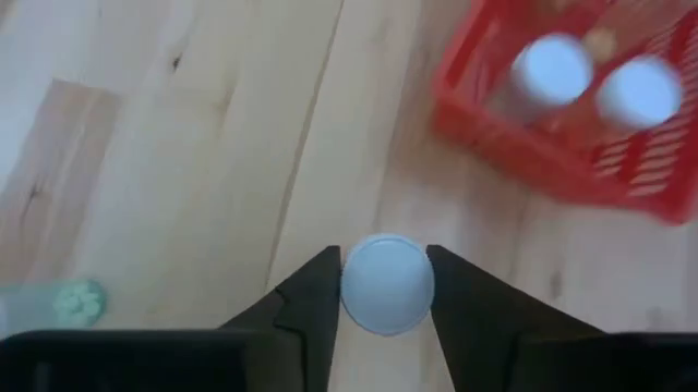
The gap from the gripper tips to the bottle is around 1.6 cm.
